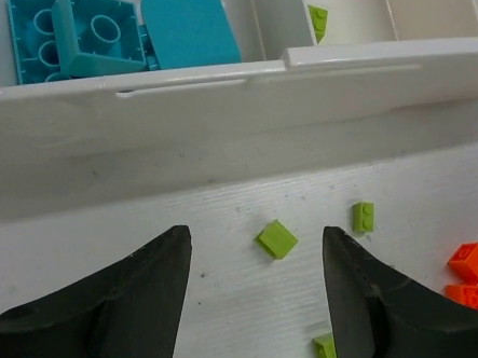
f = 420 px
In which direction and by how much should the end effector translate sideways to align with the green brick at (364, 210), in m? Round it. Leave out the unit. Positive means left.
-0.05
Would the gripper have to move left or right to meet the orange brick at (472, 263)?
right
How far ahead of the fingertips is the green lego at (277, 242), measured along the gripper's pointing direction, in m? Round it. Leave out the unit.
0.03
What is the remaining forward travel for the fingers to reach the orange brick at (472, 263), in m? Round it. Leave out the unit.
0.03
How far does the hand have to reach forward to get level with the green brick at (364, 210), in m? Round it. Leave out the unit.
0.05
